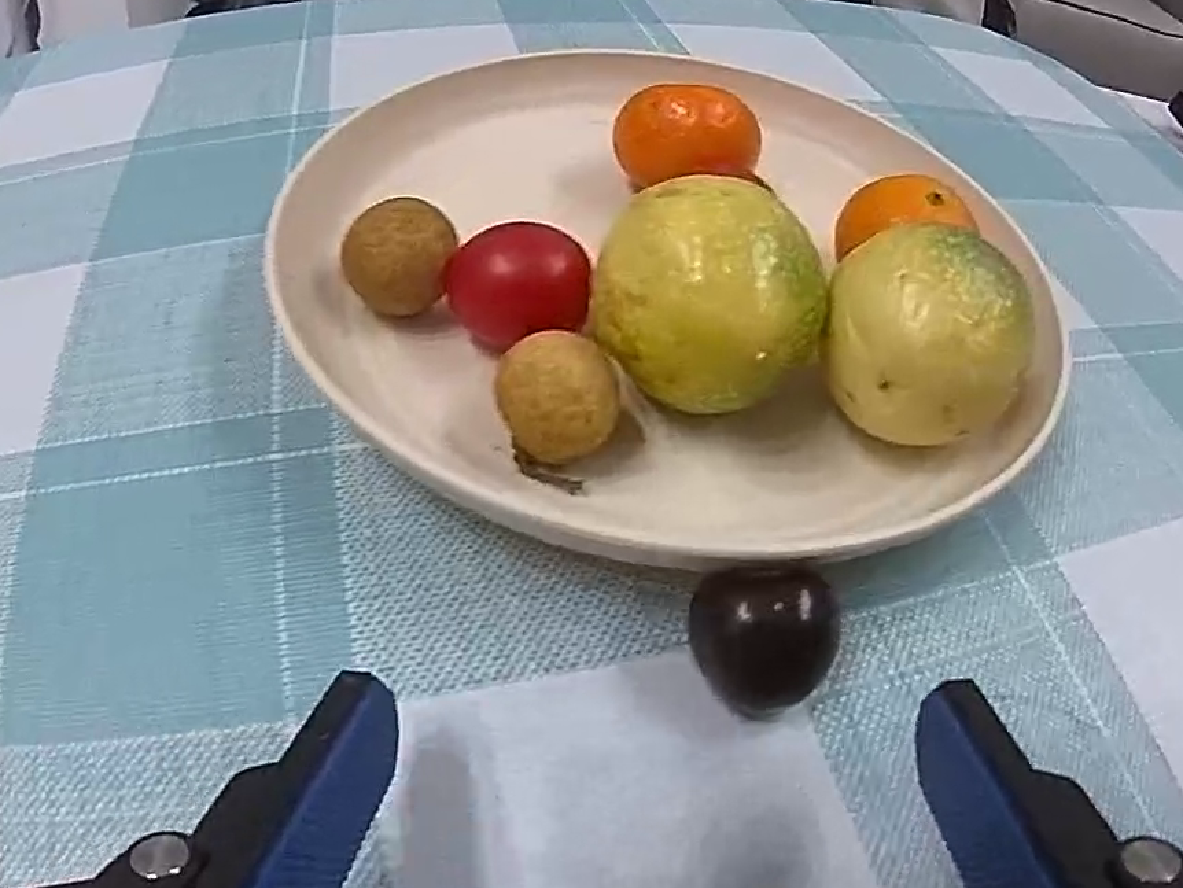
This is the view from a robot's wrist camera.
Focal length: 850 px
Suppose a calibration error shifted a marker from the orange fruit at (902,198) to the red tomato at (522,279). In which direction is the shift, left or right?

left

If the red tomato at (522,279) is towed to the right on screen, is it being pulled toward the orange fruit at (902,198)?

yes

